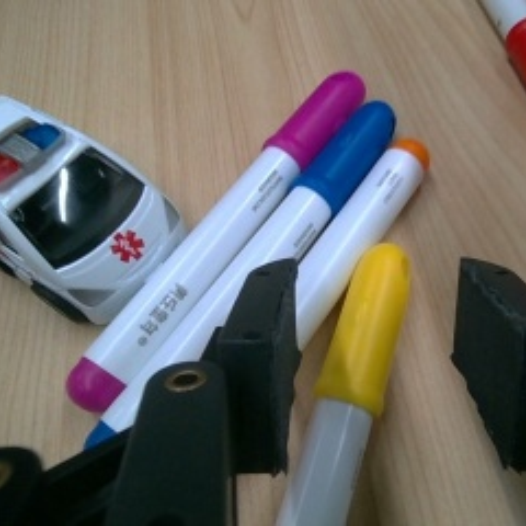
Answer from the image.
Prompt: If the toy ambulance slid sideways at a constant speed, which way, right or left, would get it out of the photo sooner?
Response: left

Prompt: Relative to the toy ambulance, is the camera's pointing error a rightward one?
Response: yes

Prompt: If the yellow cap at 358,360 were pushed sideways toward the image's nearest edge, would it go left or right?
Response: right

